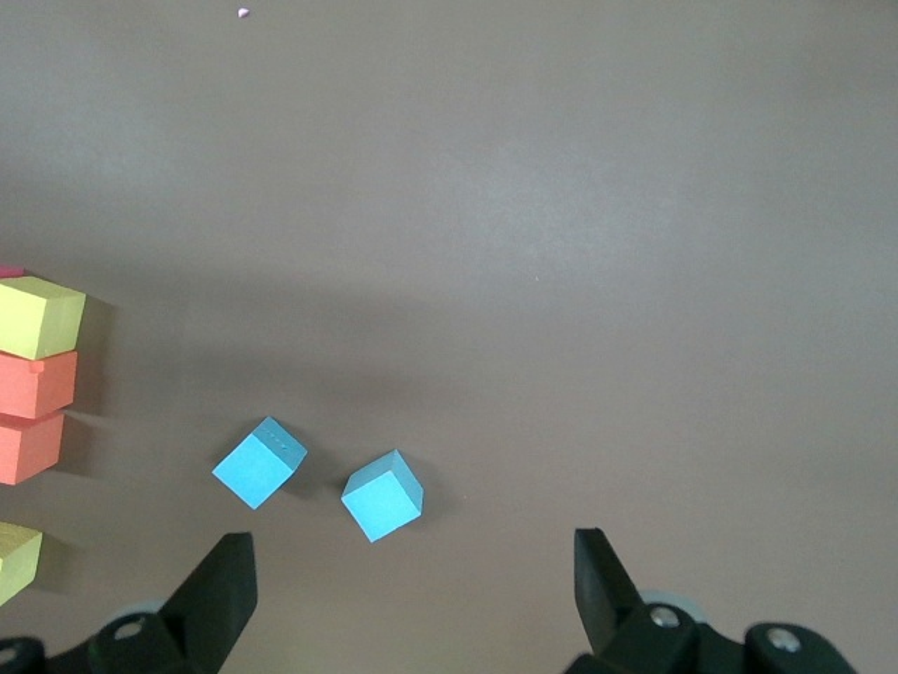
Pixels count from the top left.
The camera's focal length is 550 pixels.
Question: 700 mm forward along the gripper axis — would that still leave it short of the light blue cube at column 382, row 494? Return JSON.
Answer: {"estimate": false}

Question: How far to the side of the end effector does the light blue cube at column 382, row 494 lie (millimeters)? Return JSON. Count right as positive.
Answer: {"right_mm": -57}

